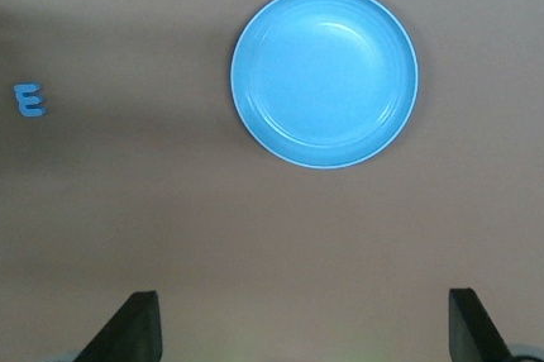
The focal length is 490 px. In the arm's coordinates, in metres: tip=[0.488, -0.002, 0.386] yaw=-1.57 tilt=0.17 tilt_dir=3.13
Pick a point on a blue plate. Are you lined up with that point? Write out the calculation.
Blue plate: at (325, 60)
Going straight down, the gripper lands at: (325, 75)
Gap right in the picture ≈ 0.001 m
Gap up in the picture ≈ 0.017 m
Picture right, in the arm's axes = (cos(yaw), sin(yaw)) = (cos(-1.57), sin(-1.57)) = (0.001, -1.000)
Picture up, in the arm's axes = (-sin(yaw), cos(yaw)) = (1.000, 0.001)
Move = gap right · picture right + gap up · picture up = 0.001 · (0.001, -1.000) + 0.017 · (1.000, 0.001) = (0.017, -0.001) m
Goal = tip + move = (0.488, -0.002) + (0.017, -0.001) = (0.505, -0.003) m
Distance to move = √(0.017² + (-0.001)²) = 0.017 m
Lined up (within 0.02 m)? 0.017 < 0.02, so yes
